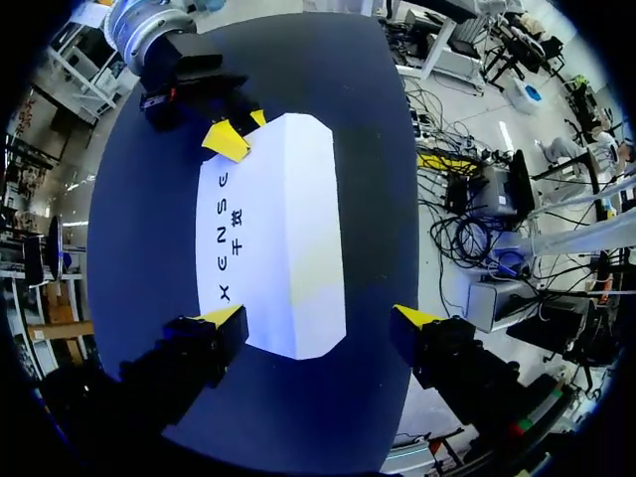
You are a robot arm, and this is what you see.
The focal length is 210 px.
Which object has the greater depth, point (x=336, y=86) or point (x=440, y=186)? point (x=440, y=186)
Between point (x=483, y=194) and point (x=456, y=347), how far is it? Roughly is fine. 104 centimeters
what's the gap in depth from point (x=301, y=286) to point (x=483, y=194)
Roughly is fine. 62 centimeters
